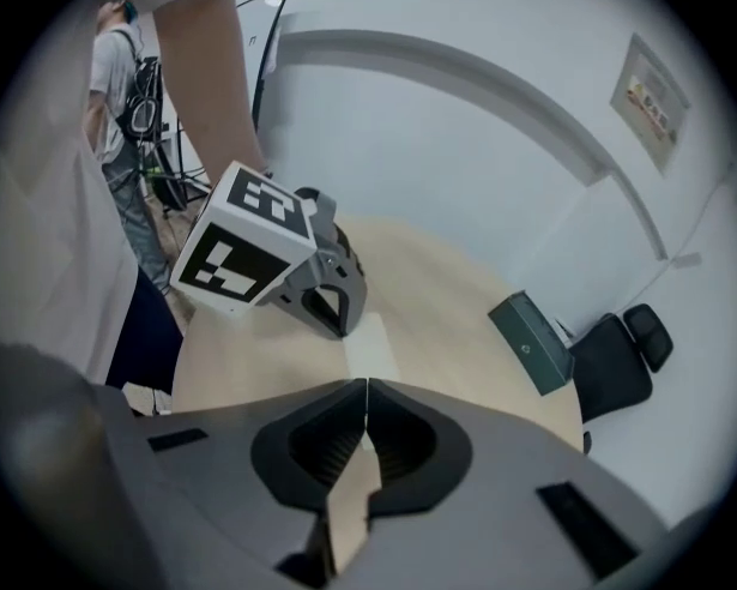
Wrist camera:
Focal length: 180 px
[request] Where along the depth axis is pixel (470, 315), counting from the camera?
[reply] 386 millimetres
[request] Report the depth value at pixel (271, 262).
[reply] 97 millimetres
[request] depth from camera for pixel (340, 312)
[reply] 204 millimetres
